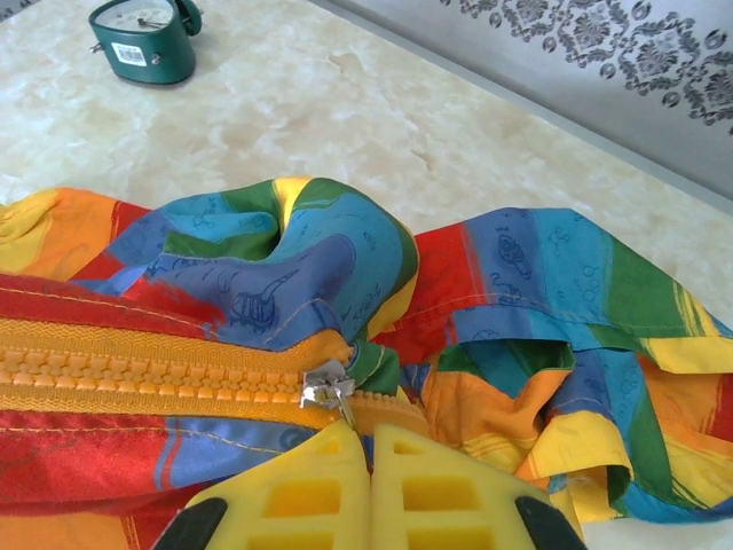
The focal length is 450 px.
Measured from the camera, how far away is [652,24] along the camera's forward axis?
0.361 m

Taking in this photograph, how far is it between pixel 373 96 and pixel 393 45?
0.082 m

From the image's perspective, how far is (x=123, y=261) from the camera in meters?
0.339

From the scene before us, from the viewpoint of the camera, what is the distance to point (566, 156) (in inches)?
16.51

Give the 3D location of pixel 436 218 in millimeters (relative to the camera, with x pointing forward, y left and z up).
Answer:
(390, -61, 53)

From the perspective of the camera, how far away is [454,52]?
0.497m

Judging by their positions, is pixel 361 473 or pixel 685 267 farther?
pixel 685 267

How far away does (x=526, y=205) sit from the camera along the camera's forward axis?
0.395 m

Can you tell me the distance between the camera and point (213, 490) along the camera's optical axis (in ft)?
0.218

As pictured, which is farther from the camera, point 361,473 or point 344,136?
point 344,136

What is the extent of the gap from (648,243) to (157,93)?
0.491 m

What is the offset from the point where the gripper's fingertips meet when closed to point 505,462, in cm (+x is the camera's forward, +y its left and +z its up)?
(14.0, -7.2, -6.0)

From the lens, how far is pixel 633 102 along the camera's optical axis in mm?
412

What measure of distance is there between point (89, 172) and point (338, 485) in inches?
17.79

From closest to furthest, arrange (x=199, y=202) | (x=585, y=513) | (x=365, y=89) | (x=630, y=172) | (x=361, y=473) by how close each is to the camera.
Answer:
(x=361, y=473) < (x=585, y=513) < (x=199, y=202) < (x=630, y=172) < (x=365, y=89)

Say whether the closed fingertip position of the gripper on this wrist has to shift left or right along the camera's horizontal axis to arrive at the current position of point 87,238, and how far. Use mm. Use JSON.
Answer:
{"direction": "left", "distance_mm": 232}

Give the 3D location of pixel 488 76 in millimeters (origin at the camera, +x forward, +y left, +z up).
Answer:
(491, -133, 223)

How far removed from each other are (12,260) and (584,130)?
1.740 feet

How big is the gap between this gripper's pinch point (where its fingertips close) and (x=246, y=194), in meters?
0.287

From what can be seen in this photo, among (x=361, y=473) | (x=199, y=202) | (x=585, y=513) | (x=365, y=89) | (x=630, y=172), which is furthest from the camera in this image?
(x=365, y=89)

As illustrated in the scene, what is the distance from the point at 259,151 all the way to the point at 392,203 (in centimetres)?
13.8

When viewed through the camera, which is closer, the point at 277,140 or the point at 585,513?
the point at 585,513

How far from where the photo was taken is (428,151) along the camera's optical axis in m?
0.423

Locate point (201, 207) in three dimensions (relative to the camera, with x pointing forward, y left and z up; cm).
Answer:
(34.9, 12.9, 5.6)

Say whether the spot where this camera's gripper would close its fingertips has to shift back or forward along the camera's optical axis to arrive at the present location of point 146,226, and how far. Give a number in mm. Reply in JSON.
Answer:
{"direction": "forward", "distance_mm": 263}

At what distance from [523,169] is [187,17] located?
1.216ft

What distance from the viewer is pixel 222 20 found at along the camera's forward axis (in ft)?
1.698
